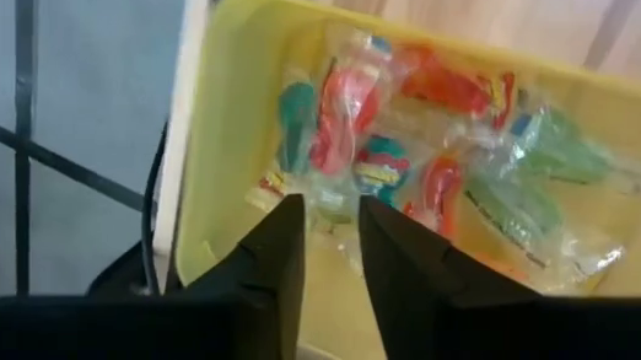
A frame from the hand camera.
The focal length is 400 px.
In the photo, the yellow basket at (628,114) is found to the right of the gripper.
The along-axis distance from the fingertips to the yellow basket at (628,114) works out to 5 cm.
